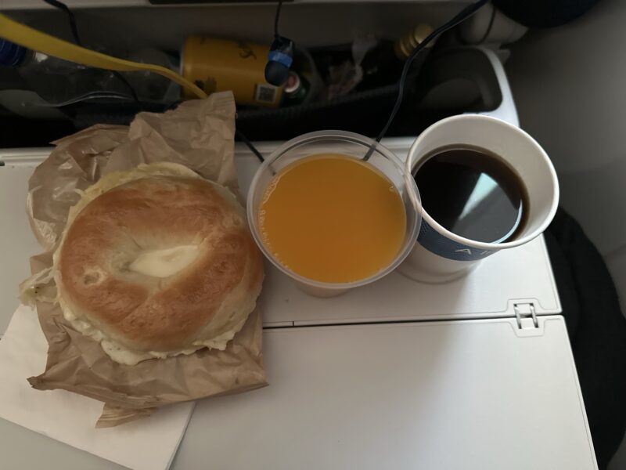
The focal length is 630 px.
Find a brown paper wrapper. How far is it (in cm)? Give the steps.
Pixel: (48, 222)
Endpoints: (137, 116), (137, 417)
Apparent size = 417 − 116 = 301 px
Actual size ≈ 16.4 cm
Distance from the camera = focal length × actual size ÷ apparent size = 630 × 16.4 ÷ 301 = 34.3 cm
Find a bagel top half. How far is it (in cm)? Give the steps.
Pixel: (157, 263)
Endpoints: (54, 263), (262, 265)
Apparent size = √((262 − 54)² + (265 − 263)²) = 208 px
Actual size ≈ 10.5 cm
Distance from the camera = focal length × actual size ÷ apparent size = 630 × 10.5 ÷ 208 = 31.8 cm
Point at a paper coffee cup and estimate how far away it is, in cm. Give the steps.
Pixel: (517, 155)
Endpoints: (426, 280), (519, 128)
Apparent size = √((519 − 426)² + (280 − 128)²) = 178 px
Actual size ≈ 9.3 cm
Distance from the camera = focal length × actual size ÷ apparent size = 630 × 9.3 ÷ 178 = 32.9 cm
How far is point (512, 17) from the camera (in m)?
0.415
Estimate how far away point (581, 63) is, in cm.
43.5
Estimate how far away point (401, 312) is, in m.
0.349
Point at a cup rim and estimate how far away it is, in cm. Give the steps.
Pixel: (365, 143)
Endpoints: (256, 171), (415, 239)
Apparent size = √((415 − 256)² + (239 − 171)²) = 173 px
Actual size ≈ 8.9 cm
Distance from the camera = focal length × actual size ÷ apparent size = 630 × 8.9 ÷ 173 = 32.4 cm
